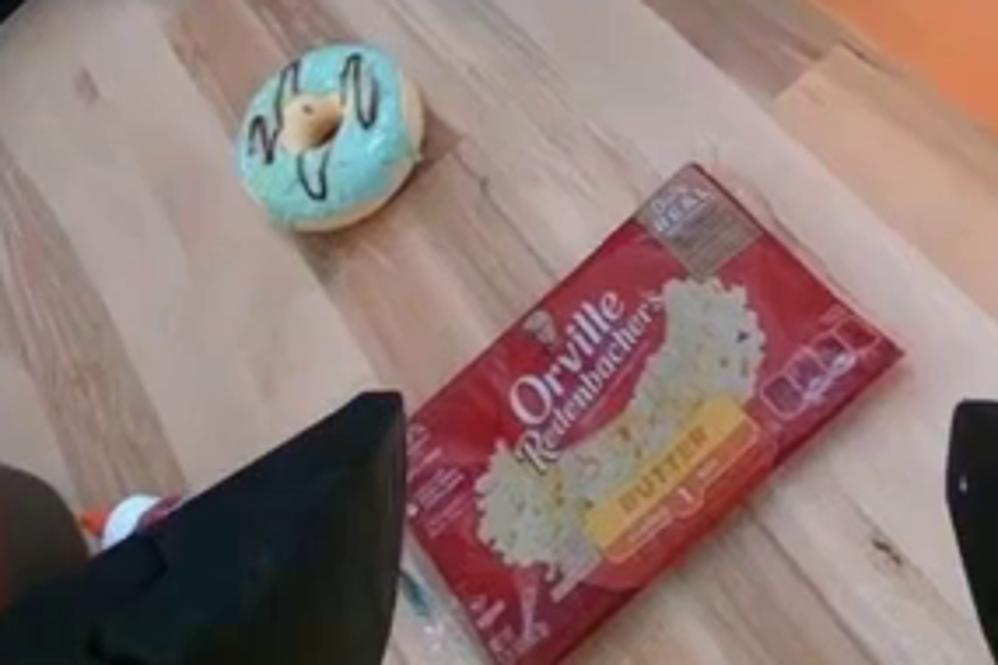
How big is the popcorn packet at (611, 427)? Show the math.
Actual size ≈ 15.8 cm
Edge pixels: (444, 579), (800, 257)
Size in the image = sqrt((800 - 444)^2 + (579 - 257)^2) = 480 px
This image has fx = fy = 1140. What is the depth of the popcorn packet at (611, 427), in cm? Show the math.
Distance from the camera = focal length * actual size / size in the image = 1140 * 15.8 / 480 = 37.5 cm
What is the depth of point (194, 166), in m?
0.525
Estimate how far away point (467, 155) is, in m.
0.467
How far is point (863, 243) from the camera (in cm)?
38.6
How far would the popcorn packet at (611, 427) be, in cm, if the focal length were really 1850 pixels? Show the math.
Distance from the camera = focal length * actual size / size in the image = 1850 * 15.8 / 480 = 60.9 cm
